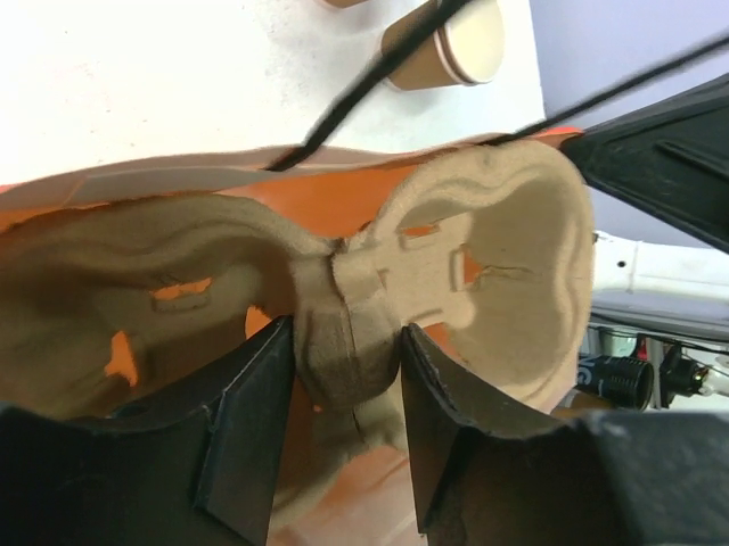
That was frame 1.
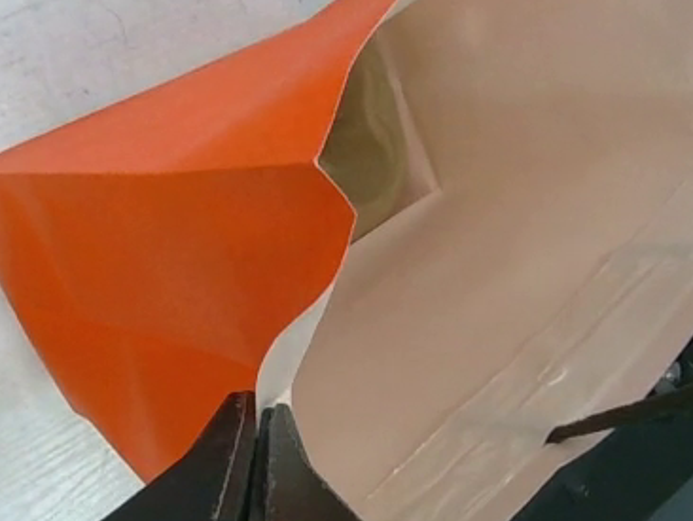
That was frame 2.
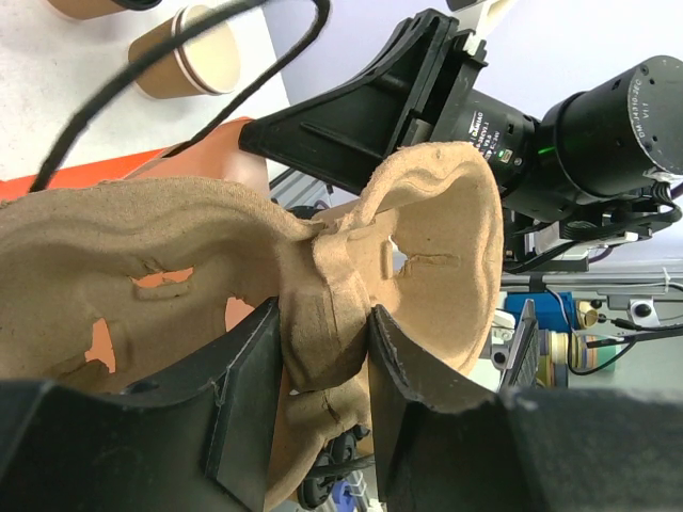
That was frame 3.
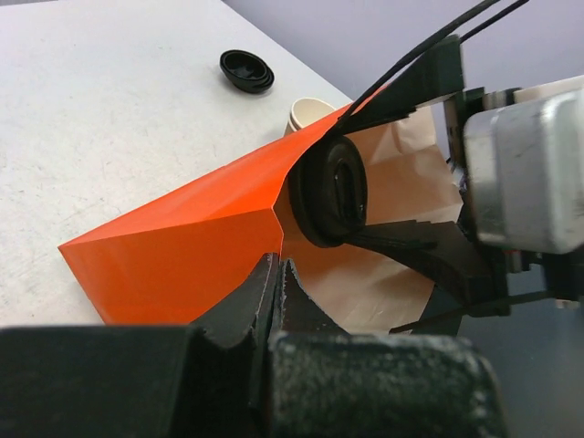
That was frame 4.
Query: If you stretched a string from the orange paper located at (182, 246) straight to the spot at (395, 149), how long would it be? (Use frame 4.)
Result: 19.0 centimeters
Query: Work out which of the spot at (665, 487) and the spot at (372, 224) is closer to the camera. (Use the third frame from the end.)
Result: the spot at (372, 224)
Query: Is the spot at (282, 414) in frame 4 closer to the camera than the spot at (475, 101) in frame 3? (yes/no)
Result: yes
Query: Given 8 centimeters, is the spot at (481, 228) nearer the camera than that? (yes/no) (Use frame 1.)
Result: no
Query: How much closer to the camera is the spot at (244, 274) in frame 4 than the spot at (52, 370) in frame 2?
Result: 15.8 centimeters
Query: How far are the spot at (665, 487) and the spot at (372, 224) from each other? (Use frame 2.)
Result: 33.0 centimeters
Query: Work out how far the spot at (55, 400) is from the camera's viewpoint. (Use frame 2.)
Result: 35.0 centimeters
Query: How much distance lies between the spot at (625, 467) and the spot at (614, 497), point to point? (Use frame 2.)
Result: 2.3 centimeters
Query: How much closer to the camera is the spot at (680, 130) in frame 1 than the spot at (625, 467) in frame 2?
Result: 36.3 centimeters
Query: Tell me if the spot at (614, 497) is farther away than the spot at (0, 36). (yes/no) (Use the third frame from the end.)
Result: yes
